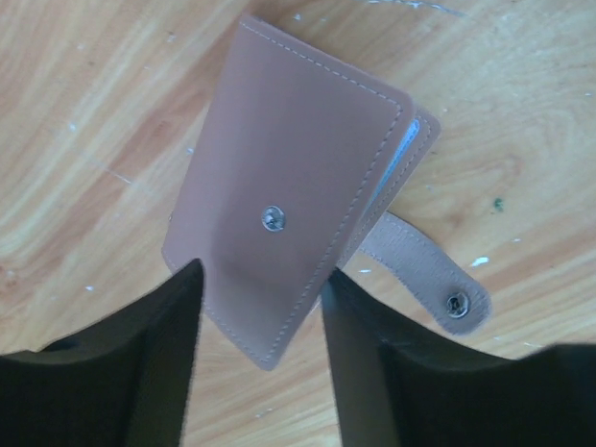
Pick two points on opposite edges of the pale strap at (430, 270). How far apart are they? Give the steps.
Real size ≈ 2.0 cm
Opposite edges: (411, 292), (446, 254)
Size in pixels = √((446 - 411)² + (292 - 254)²) = 52 px
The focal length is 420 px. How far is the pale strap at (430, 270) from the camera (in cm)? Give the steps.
Depth = focal length × real size / size in pixels = 420 × 2.0 / 52 = 16.2 cm
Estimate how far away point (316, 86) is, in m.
0.118
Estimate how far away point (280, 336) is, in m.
0.138
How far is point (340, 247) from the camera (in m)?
0.121
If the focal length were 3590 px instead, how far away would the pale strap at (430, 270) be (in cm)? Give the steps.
Depth = focal length × real size / size in pixels = 3590 × 2.0 / 52 = 138.1 cm
